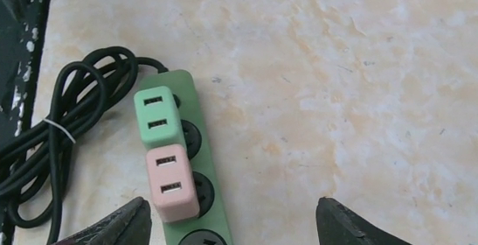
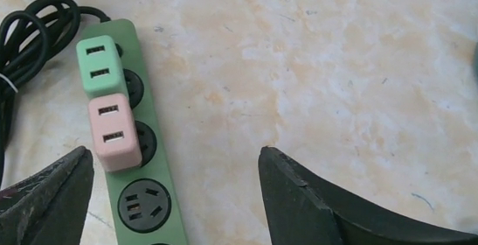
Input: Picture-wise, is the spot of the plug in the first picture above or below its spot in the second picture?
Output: below
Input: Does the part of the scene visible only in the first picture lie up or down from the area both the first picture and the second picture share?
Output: up
